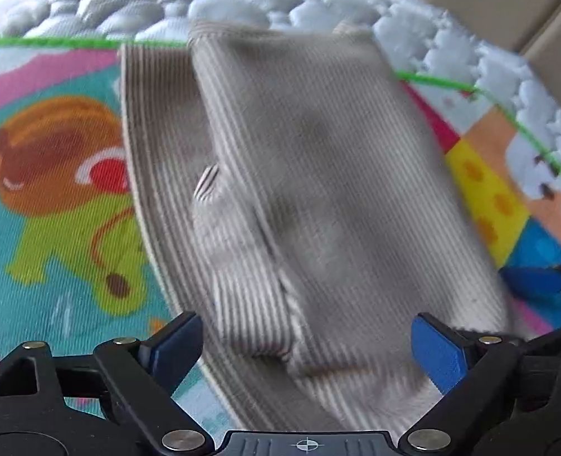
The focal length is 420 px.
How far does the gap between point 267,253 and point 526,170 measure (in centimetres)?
32.6

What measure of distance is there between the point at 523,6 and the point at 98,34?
565 mm

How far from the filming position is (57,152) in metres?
0.212

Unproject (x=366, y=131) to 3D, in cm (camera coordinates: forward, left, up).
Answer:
(25.2, -5.3, 6.1)

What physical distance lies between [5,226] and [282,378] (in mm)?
158

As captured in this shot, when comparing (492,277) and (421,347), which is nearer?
(421,347)

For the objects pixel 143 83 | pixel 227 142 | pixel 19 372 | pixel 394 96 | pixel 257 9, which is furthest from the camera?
pixel 257 9

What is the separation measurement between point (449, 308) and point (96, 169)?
216 millimetres

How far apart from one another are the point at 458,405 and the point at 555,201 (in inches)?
15.49

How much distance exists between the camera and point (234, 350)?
182 millimetres

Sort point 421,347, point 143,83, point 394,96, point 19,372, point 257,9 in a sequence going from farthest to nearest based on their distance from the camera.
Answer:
1. point 257,9
2. point 394,96
3. point 143,83
4. point 421,347
5. point 19,372

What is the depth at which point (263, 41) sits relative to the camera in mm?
247

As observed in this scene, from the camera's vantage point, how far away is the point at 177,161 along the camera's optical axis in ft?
0.731

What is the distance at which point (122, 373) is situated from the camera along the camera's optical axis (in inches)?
3.36

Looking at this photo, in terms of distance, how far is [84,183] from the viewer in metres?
0.211

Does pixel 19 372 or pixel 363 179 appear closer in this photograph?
pixel 19 372

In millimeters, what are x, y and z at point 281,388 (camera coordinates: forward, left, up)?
(181, 0, -73)

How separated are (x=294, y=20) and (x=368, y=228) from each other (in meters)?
0.260

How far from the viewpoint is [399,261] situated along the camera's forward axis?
22.2cm

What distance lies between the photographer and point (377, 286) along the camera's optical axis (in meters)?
0.212

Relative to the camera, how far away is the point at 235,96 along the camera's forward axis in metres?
0.218

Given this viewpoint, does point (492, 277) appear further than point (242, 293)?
Yes

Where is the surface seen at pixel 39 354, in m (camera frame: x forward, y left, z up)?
(0.087, 0.059, -0.031)
